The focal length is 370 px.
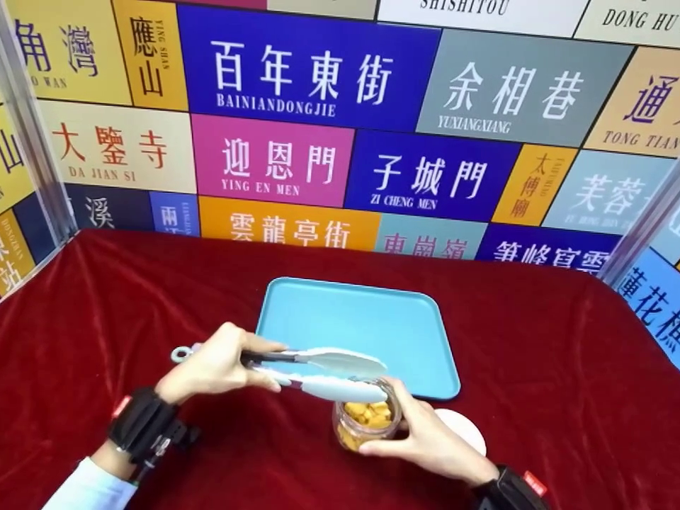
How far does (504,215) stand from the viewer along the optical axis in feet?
2.606

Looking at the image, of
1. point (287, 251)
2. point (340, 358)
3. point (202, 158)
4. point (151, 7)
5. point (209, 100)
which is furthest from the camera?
point (287, 251)

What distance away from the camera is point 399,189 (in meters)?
0.756

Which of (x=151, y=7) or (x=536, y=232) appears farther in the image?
(x=536, y=232)

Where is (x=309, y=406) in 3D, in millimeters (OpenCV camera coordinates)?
(-41, 200, 486)

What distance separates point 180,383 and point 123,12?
0.568 m

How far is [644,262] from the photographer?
31.90 inches

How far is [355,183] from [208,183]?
0.964 feet

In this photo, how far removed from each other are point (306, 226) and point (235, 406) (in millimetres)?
418

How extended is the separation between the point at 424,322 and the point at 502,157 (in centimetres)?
34.6

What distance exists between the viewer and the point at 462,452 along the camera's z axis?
0.387 m

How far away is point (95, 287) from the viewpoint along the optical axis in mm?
597

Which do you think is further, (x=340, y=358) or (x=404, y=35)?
(x=404, y=35)

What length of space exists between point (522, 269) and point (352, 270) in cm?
36.4

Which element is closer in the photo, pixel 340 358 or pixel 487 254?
pixel 340 358

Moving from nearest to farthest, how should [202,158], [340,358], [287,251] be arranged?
1. [340,358]
2. [202,158]
3. [287,251]

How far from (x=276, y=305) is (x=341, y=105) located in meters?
0.362

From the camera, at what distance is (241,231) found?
2.578ft

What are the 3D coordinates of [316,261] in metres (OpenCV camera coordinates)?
(-0.049, 0.013, 0.752)

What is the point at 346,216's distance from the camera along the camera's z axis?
78.7 cm

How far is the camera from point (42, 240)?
0.718m

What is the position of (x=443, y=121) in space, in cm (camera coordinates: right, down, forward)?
(17.9, -23.3, 68.1)

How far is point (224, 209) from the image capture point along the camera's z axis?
763 millimetres
